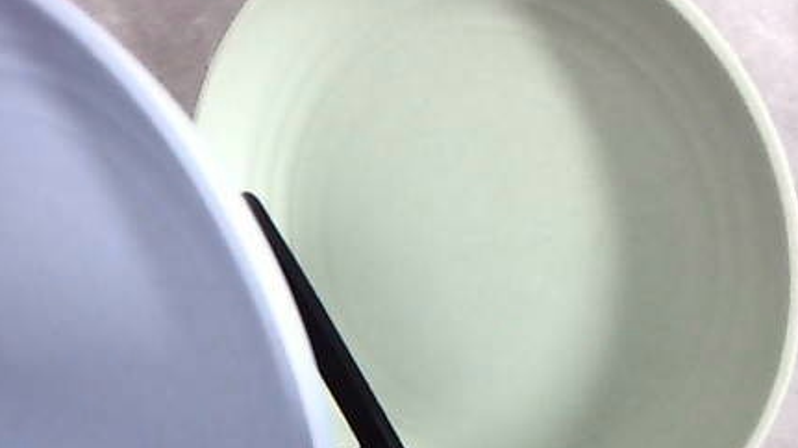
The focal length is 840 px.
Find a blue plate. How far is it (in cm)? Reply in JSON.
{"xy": [0, 354], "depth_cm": 17.1}
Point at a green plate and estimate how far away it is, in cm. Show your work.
Location: (537, 243)
Endpoints: (334, 316), (760, 103)
Apparent size = sqrt((760 - 334)**2 + (316 - 103)**2) = 476 px
Actual size ~ 14.4 cm
Depth = focal length * actual size / apparent size = 840 * 14.4 / 476 = 25.4 cm
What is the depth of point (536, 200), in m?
0.252
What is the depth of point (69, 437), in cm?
16.8
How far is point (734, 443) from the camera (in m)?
0.213
